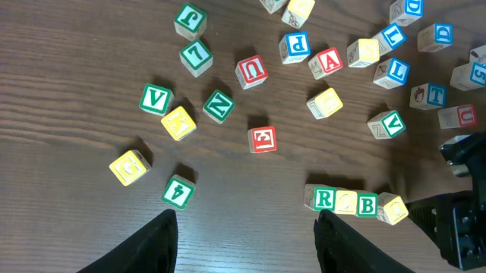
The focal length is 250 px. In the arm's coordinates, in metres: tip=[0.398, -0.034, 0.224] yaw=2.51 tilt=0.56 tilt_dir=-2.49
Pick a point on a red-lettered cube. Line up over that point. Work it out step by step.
Red-lettered cube: pixel (262, 137)
Going straight down, the gripper lands at: (212, 176)
Error right in the picture ≈ 0.058 m
Error up in the picture ≈ 0.050 m
Picture right, in the arm's axes = (cos(yaw), sin(yaw)) = (cos(2.51), sin(2.51)) = (-0.807, 0.590)
Picture up, in the arm's axes = (-sin(yaw), cos(yaw)) = (-0.590, -0.807)
Move = error right × picture right + error up × picture up = 0.058 × (-0.807, 0.590) + 0.050 × (-0.590, -0.807) = (-0.076, -0.006) m
New position = tip + move = (0.398, -0.034) + (-0.076, -0.006) = (0.322, -0.040) m
Length of the move = √((-0.076)² + (-0.006)²) = 0.076 m
Lined up to begin with (within 0.02 m)? 0.076 ≥ 0.02, so no
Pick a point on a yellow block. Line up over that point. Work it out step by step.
Yellow block: pixel (346, 196)
Going straight down, the gripper lands at: (212, 176)
Error right in the picture ≈ 0.172 m
Error up in the picture ≈ -0.024 m
Picture right, in the arm's axes = (cos(yaw), sin(yaw)) = (cos(2.51), sin(2.51)) = (-0.807, 0.590)
Picture up, in the arm's axes = (-sin(yaw), cos(yaw)) = (-0.590, -0.807)
Move = error right × picture right + error up × picture up = 0.172 × (-0.807, 0.590) + (-0.024) × (-0.590, -0.807) = (-0.125, 0.121) m
New position = tip + move = (0.398, -0.034) + (-0.125, 0.121) = (0.273, 0.087) m
Length of the move = √((-0.125)² + 0.121²) = 0.174 m
Lined up to begin with (within 0.02 m)? 0.174 ≥ 0.02, so no
